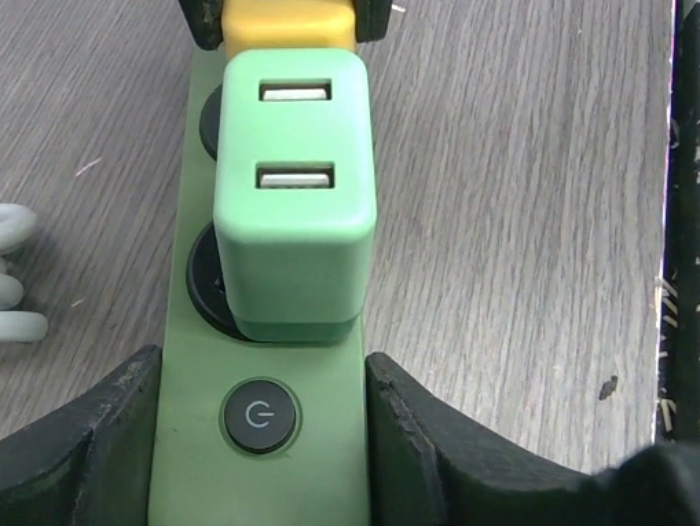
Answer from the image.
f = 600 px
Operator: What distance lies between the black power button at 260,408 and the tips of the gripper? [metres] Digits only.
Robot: 0.027
